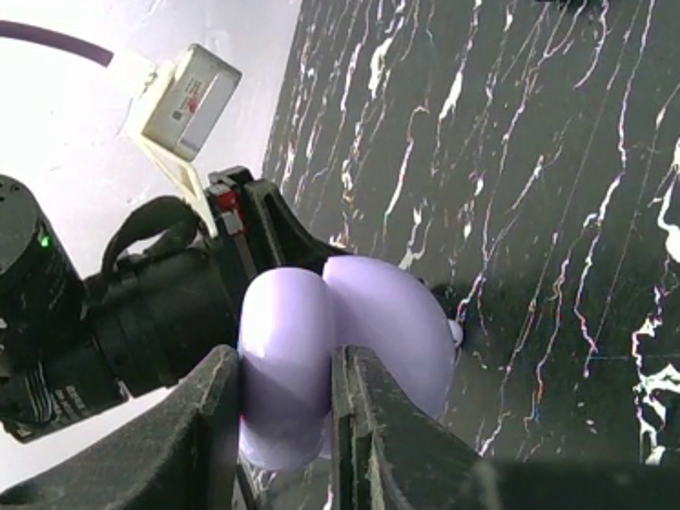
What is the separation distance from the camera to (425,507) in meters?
0.065

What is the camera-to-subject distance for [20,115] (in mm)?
708

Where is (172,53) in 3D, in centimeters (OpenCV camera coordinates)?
(-17.1, -20.5, 73.4)

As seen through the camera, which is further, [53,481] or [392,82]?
[392,82]

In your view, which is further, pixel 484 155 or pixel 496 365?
pixel 484 155

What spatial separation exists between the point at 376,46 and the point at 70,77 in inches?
13.98

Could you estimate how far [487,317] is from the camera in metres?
0.327

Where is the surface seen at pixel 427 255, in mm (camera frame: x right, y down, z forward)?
(47, 1, 390)

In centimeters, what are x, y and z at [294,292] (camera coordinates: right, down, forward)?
(-0.9, 0.8, 14.8)

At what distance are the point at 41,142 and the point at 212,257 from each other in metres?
0.510

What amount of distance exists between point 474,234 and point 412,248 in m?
0.063

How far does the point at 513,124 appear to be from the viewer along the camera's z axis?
0.335 m

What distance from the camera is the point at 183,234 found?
29.8 centimetres

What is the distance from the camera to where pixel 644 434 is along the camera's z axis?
232 mm

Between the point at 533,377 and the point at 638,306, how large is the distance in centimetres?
6.0

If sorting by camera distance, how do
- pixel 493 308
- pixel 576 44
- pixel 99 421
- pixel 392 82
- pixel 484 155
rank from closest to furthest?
pixel 576 44, pixel 493 308, pixel 484 155, pixel 392 82, pixel 99 421

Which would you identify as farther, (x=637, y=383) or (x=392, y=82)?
(x=392, y=82)

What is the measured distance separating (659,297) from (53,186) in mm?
647

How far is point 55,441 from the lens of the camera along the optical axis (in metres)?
0.816

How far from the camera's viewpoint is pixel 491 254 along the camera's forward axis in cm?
33.4

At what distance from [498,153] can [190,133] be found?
14.8 centimetres

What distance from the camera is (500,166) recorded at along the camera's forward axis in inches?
13.40

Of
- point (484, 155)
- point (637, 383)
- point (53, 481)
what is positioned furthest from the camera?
point (484, 155)
